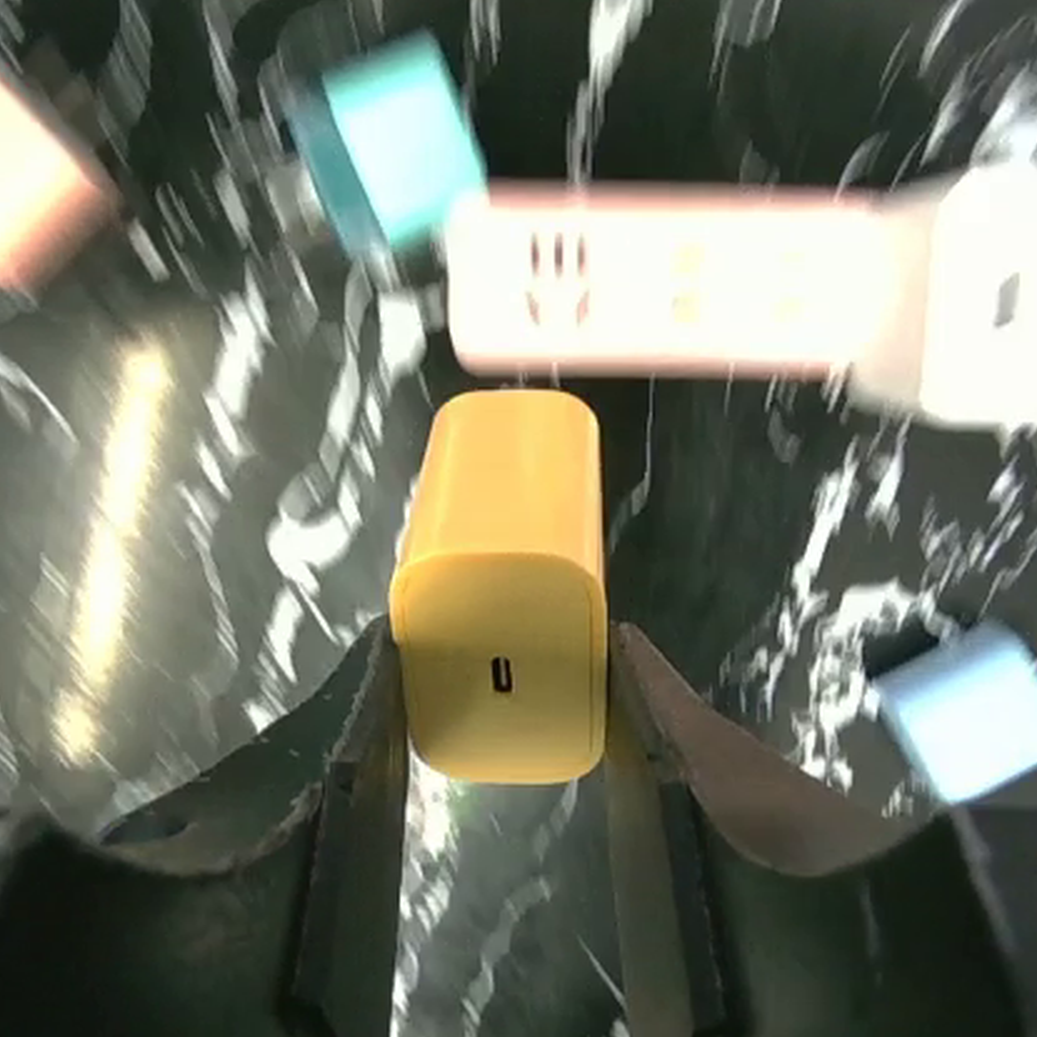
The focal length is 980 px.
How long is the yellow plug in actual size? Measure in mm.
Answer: 57 mm.
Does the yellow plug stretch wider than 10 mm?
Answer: Yes.
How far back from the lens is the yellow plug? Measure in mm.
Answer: 121 mm.
